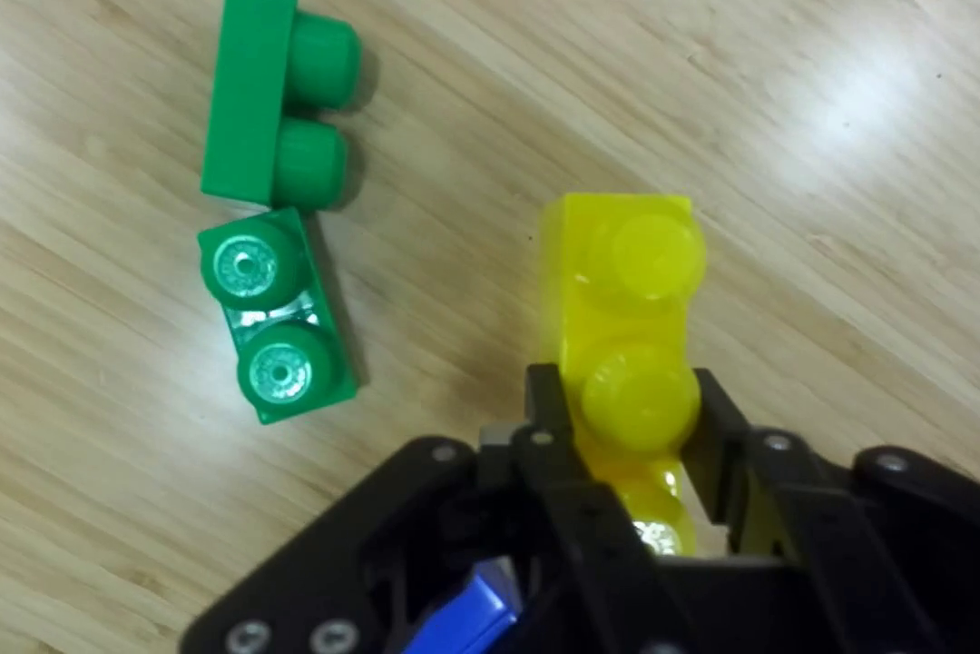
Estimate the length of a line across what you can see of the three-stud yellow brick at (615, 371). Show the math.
Real size ≈ 3.1 cm
Edge pixels: (560, 370), (691, 373)
Size in pixels = √((691 − 560)² + (373 − 370)²) = 131 px
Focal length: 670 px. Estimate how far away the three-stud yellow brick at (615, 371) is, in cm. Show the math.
Distance from the camera = focal length × real size ÷ size in pixels = 670 × 3.1 ÷ 131 = 15.9 cm
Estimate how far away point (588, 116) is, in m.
0.235
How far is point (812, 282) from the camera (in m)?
0.253
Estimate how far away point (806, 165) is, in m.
0.249
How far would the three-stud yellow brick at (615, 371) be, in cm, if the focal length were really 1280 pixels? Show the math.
Distance from the camera = focal length × real size ÷ size in pixels = 1280 × 3.1 ÷ 131 = 30.3 cm
